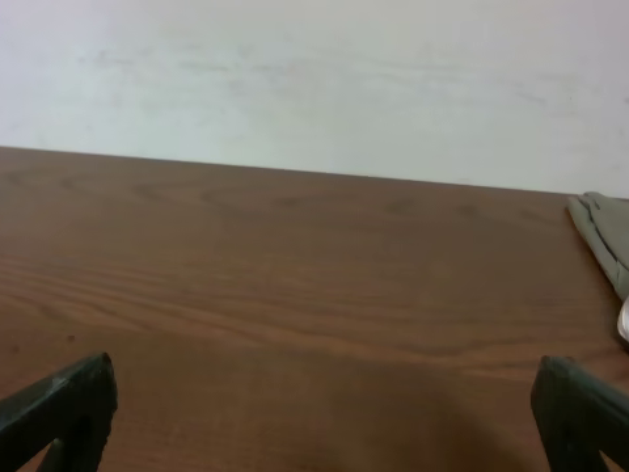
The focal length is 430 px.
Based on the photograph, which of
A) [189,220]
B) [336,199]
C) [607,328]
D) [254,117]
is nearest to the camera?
[607,328]

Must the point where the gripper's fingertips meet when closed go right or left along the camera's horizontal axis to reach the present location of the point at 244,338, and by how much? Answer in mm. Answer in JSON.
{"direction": "left", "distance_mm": 57}

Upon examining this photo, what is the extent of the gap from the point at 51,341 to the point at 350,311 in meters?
0.237

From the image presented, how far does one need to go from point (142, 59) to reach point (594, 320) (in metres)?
0.619

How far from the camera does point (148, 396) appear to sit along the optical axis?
0.289m

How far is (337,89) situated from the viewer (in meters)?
0.564

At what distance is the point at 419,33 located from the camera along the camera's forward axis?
512 millimetres

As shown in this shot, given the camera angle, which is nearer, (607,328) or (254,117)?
(607,328)

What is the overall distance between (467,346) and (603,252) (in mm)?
218

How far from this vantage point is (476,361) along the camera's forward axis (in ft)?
1.055

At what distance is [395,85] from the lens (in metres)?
0.548

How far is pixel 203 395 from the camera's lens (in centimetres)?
29.1

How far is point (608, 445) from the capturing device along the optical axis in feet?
0.232

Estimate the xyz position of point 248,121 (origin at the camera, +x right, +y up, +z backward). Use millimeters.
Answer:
(-94, 163, -606)

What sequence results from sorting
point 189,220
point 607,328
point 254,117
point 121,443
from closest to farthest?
point 121,443, point 607,328, point 189,220, point 254,117

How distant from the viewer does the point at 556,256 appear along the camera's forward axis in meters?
0.447

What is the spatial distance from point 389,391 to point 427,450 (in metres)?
0.047

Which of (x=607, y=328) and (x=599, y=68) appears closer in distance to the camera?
(x=607, y=328)

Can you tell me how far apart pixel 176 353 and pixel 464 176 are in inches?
17.68

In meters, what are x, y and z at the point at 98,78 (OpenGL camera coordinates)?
(-0.310, 0.228, -0.613)

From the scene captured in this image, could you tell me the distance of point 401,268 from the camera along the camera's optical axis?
1.387ft

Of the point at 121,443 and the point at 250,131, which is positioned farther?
the point at 250,131

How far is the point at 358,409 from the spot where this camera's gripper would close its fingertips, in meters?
0.207

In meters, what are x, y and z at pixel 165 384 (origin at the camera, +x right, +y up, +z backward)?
(-0.103, -0.104, -0.297)

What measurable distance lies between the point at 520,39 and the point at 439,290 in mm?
328

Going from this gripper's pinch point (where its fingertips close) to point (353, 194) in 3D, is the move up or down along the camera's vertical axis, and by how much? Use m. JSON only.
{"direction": "up", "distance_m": 0.089}

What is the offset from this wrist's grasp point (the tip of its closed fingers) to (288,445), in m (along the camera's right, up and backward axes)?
(-0.017, -0.094, -0.166)
